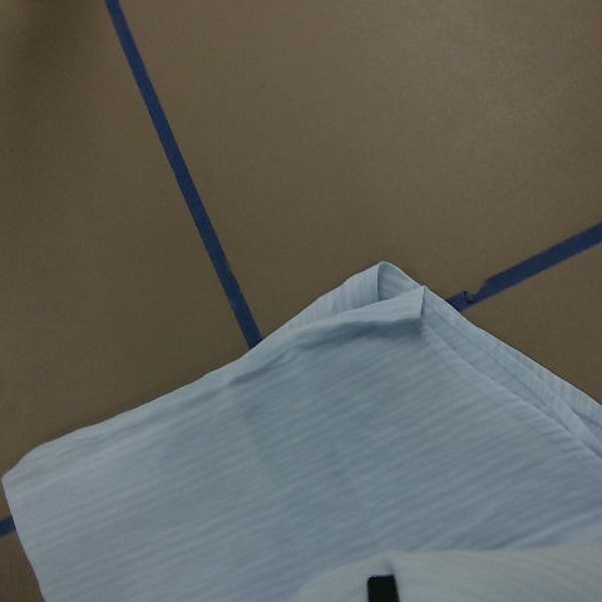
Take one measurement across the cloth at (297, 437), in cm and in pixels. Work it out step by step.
Actual size ≈ 33.8 cm
Edge pixels: (5, 488), (576, 389)
Size in pixels = √((576 - 5)² + (488 - 389)²) = 580 px
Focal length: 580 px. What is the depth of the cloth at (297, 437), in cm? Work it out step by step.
Depth = focal length × actual size / size in pixels = 580 × 33.8 / 580 = 33.8 cm
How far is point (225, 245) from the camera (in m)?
0.354
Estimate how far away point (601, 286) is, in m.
0.298
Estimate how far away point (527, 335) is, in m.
0.301
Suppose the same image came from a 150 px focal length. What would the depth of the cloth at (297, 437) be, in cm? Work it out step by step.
Depth = focal length × actual size / size in pixels = 150 × 33.8 / 580 = 8.7 cm
